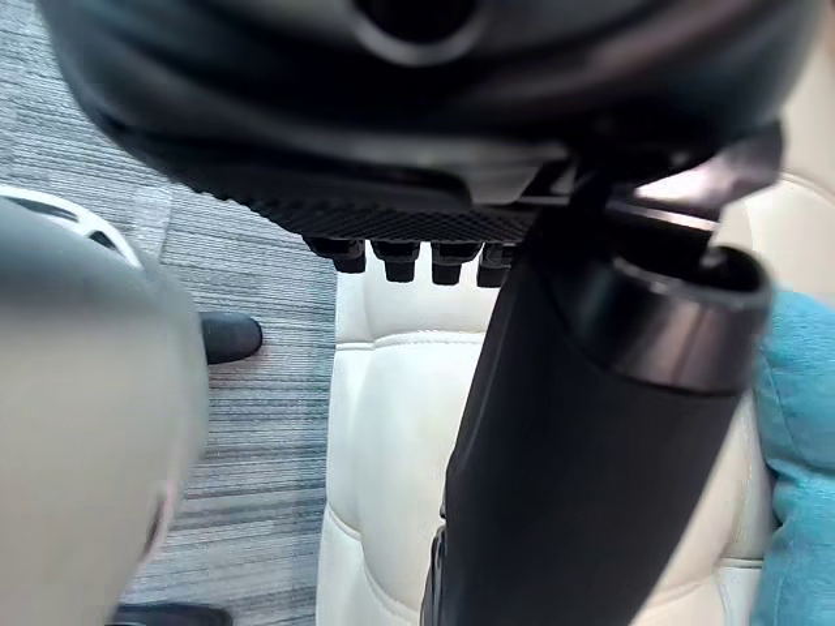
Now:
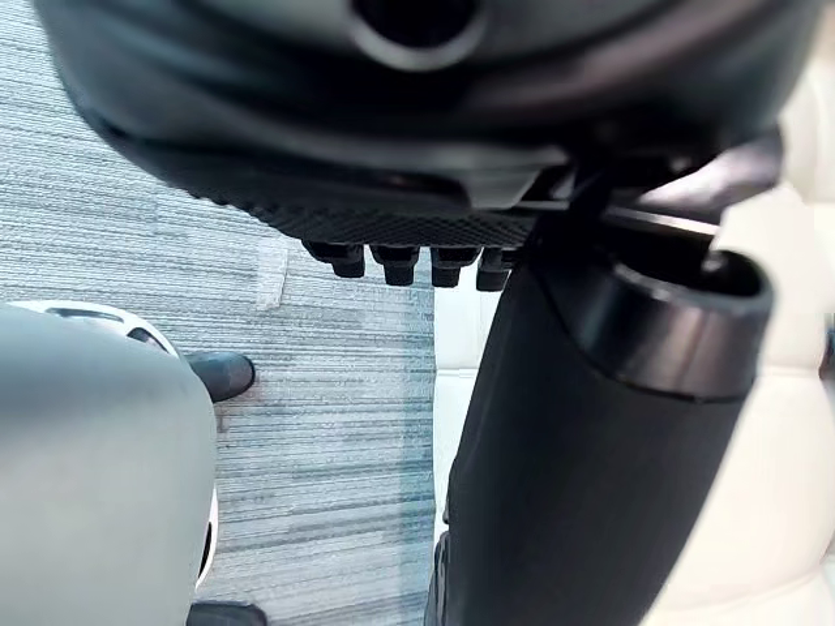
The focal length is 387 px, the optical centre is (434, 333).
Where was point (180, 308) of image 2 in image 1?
hidden
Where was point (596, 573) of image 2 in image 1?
on the gripper
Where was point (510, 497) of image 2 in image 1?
on the gripper
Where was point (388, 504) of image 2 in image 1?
[281, 490]
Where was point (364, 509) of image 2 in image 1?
[254, 496]
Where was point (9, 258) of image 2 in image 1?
out of view
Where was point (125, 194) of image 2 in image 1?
out of view
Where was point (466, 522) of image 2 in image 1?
on the gripper
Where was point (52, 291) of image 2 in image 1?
out of view
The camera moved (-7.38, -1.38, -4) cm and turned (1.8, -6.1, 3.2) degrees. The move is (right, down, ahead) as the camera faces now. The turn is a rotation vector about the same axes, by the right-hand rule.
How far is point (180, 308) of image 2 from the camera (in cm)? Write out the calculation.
Same point in image 1: hidden, so can't triangulate
Depth by eye ≈ 53.0 cm
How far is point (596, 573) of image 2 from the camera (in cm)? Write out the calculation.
Same point in image 1: it moves with the camera, so can't triangulate
Depth by eye ≈ 6.2 cm
